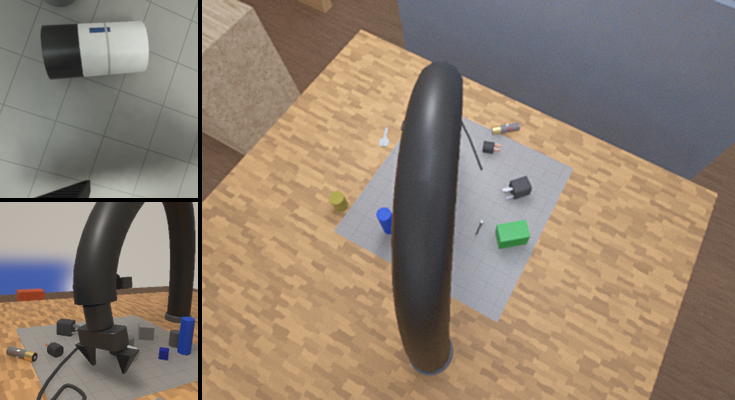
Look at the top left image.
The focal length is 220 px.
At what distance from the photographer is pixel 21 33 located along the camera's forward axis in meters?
0.16

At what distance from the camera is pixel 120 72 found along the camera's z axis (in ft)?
0.46

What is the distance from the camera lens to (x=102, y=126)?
161 millimetres

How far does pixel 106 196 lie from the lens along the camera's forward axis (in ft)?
0.53

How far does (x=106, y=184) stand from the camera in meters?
0.16

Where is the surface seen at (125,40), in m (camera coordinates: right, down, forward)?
(0.016, -0.034, 0.127)

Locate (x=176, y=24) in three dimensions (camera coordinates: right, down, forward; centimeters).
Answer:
(5.9, -5.7, 16.1)

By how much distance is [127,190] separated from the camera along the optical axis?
162mm

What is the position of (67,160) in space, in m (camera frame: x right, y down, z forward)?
(-0.021, 0.043, 0.160)

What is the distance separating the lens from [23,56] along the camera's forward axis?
0.520 feet

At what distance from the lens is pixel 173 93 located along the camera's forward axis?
16.2cm

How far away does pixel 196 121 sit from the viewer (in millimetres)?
163
